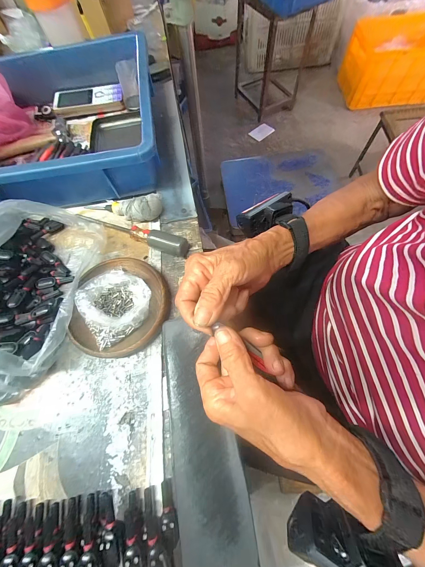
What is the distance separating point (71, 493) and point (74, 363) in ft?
0.376

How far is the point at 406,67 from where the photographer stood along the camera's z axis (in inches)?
46.52

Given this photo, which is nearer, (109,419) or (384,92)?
(109,419)

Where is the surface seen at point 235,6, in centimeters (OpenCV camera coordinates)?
(16.5, -195.0, 158.6)

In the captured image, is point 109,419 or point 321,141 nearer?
point 109,419

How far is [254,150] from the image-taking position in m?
1.331

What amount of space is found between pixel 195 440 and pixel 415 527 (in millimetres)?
151

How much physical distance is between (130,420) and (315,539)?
6.70 inches

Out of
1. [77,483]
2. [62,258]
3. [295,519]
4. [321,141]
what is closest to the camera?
[295,519]

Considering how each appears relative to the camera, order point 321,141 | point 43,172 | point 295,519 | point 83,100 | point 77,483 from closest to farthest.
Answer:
point 295,519 < point 77,483 < point 43,172 < point 83,100 < point 321,141

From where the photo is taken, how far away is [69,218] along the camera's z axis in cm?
31.2

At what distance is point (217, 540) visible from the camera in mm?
178

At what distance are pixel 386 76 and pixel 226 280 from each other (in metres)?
1.748

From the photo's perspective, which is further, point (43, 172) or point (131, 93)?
point (131, 93)

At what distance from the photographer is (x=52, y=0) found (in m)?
0.368

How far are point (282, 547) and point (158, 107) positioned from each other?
0.690m

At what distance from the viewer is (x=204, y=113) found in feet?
4.455

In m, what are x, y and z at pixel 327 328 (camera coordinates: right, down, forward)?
(0.144, 0.056, 0.280)

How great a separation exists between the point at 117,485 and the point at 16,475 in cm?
9.9

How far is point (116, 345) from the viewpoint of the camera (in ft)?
0.788

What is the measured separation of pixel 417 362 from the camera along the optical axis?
0.189m

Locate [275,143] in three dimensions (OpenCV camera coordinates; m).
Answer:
(0.368, -0.812, 1.308)

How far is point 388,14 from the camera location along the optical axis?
122.8cm
